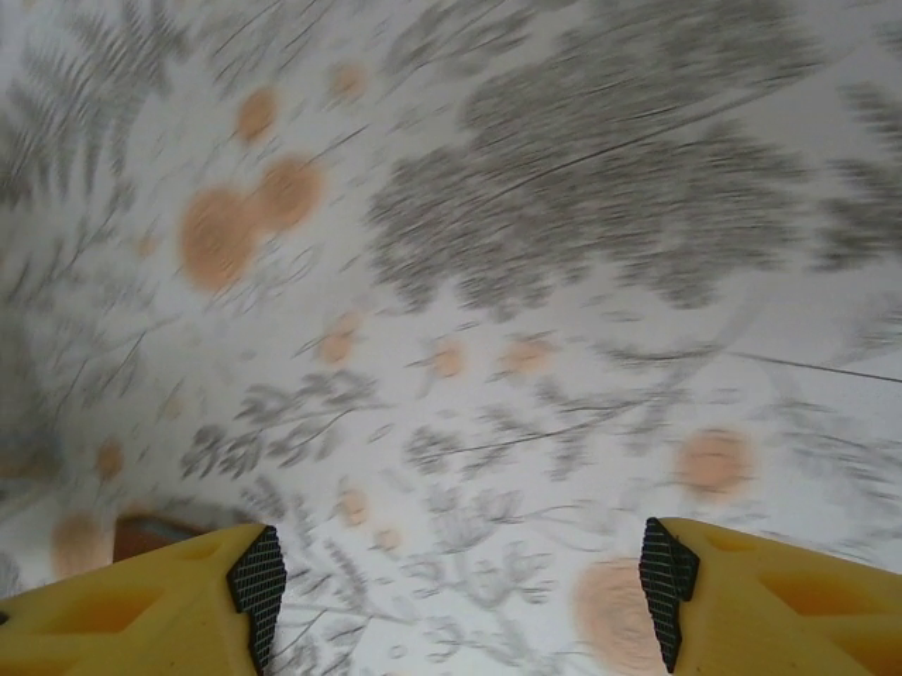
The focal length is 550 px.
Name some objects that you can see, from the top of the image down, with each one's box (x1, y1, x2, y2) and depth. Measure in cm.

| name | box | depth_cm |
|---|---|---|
| brown object | [331, 63, 368, 103] | 21.7 |
| brown object | [235, 87, 278, 145] | 23.3 |
| brown object | [255, 156, 326, 232] | 22.6 |
| brown object | [180, 187, 255, 292] | 23.9 |
| brown object | [676, 430, 753, 501] | 16.7 |
| brown object | [94, 438, 124, 482] | 26.1 |
| brown object | [51, 513, 111, 579] | 26.7 |
| brown object | [113, 515, 207, 562] | 24.1 |
| brown object | [572, 559, 665, 676] | 17.7 |

